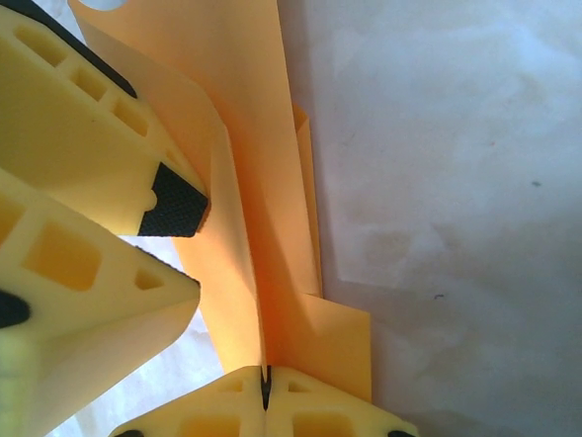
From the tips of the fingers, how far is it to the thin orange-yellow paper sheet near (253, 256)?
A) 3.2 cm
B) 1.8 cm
A

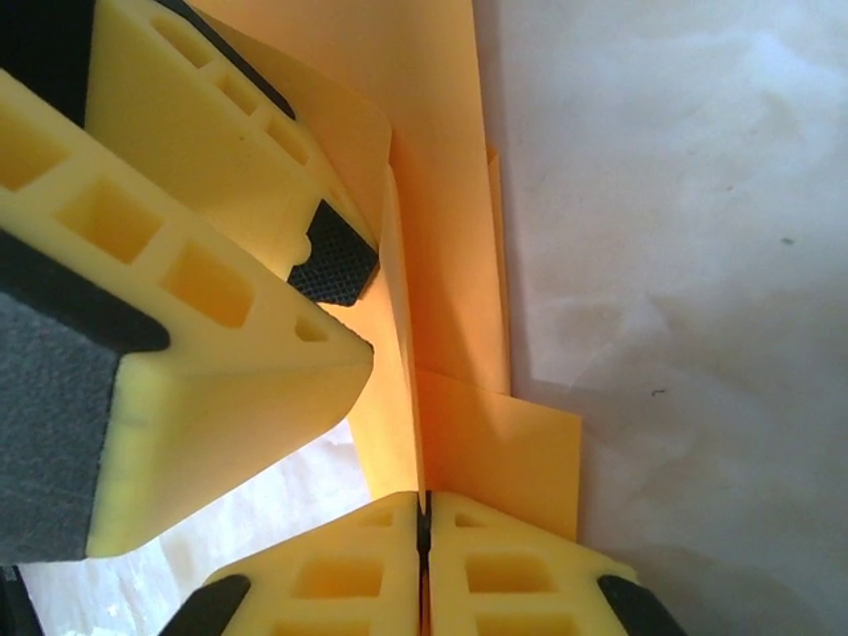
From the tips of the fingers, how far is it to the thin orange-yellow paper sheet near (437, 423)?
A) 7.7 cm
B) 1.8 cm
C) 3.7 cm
B

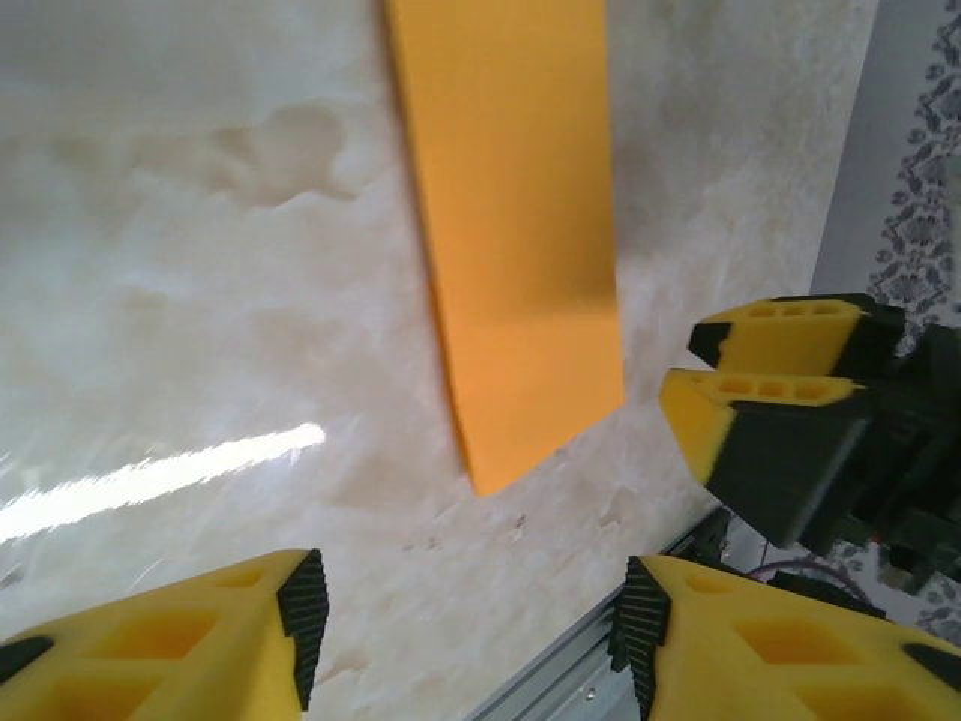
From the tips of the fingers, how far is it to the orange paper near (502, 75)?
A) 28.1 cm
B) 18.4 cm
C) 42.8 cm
B

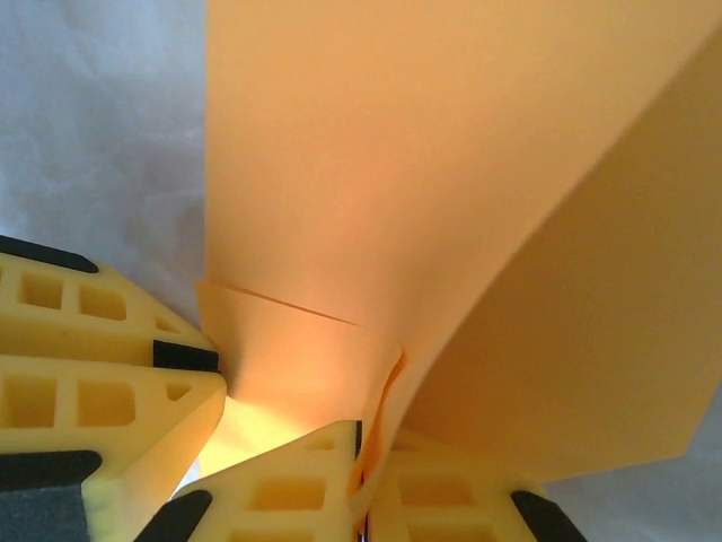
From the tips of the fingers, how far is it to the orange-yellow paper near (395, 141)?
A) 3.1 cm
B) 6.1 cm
B

